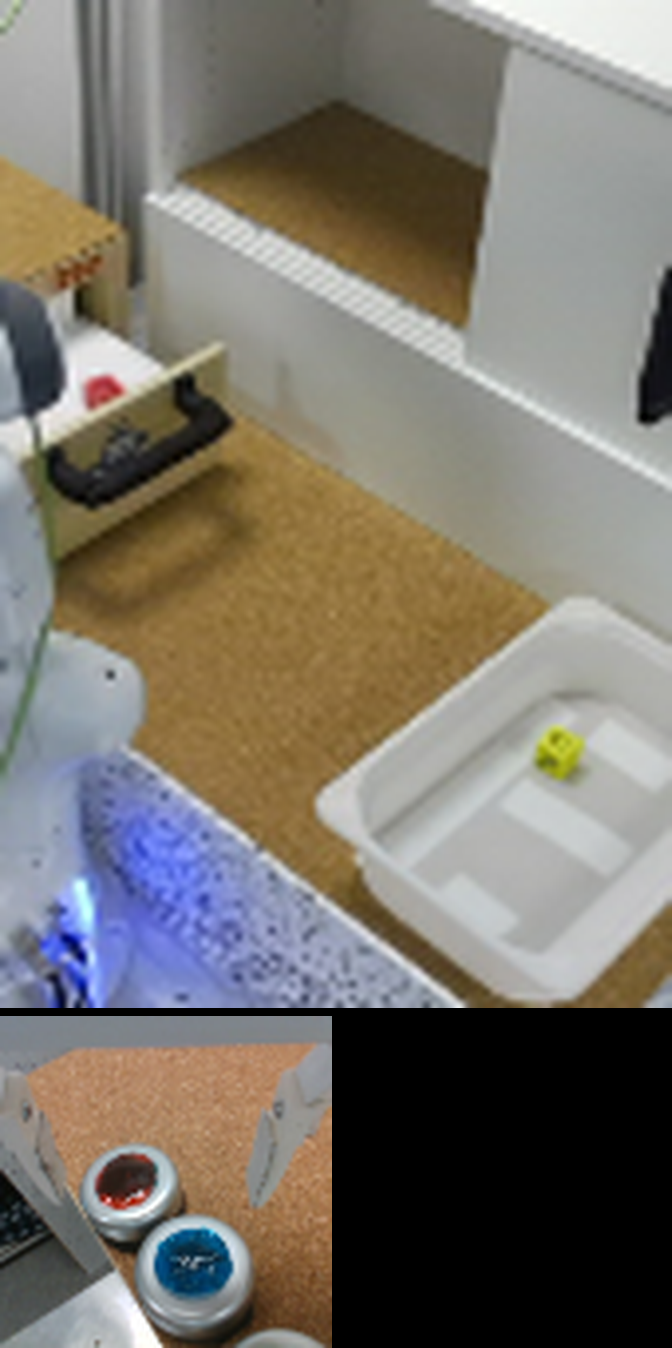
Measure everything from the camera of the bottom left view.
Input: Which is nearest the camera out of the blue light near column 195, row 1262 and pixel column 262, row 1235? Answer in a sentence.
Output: The blue light near column 195, row 1262 and pixel column 262, row 1235 differ in depth, and the closer of them is the blue light near column 195, row 1262.
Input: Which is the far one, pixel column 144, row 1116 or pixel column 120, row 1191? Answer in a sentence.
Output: Checking pixel column 144, row 1116 against pixel column 120, row 1191, the farther from the camera turns out to be pixel column 144, row 1116.
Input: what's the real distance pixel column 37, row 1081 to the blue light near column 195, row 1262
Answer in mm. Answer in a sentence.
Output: The blue light near column 195, row 1262 lies at a distance from pixel column 37, row 1081 of about 277 mm.
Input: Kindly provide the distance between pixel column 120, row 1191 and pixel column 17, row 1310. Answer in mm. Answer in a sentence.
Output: A string stretched from pixel column 120, row 1191 to pixel column 17, row 1310 would measure 1208 mm.
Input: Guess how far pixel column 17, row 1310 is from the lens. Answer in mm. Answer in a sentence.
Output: The picture puts pixel column 17, row 1310 at a depth of 1318 mm.
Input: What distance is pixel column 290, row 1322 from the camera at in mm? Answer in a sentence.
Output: From the lens, pixel column 290, row 1322 is about 246 mm away.
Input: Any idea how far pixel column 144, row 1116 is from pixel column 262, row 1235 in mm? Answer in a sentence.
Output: As the crow flies, pixel column 144, row 1116 to pixel column 262, row 1235 is 149 mm.
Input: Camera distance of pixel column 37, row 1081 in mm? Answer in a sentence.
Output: Pixel column 37, row 1081 appears at a camera distance of 412 mm.
